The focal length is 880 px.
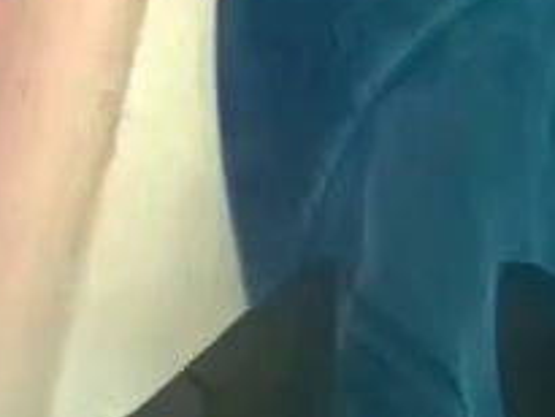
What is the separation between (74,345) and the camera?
0.193 metres

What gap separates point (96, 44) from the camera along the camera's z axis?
0.217 meters

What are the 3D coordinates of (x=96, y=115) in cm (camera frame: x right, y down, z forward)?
(-4.3, -2.2, 21.1)

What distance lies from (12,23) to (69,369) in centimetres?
8.8

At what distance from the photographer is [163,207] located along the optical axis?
0.202 meters

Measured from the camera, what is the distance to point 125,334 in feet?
0.633

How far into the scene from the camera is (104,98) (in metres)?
0.212

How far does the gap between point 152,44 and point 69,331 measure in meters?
0.072

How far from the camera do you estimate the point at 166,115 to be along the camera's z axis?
8.27 inches

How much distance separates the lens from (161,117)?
210 millimetres

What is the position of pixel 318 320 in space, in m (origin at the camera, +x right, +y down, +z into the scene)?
(0.004, 0.011, 0.086)

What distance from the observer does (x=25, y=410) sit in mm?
189

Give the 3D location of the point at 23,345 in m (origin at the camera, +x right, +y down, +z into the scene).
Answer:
(-0.054, 0.029, 0.193)

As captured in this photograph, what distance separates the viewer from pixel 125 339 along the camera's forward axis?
0.193 m

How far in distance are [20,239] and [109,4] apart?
63mm
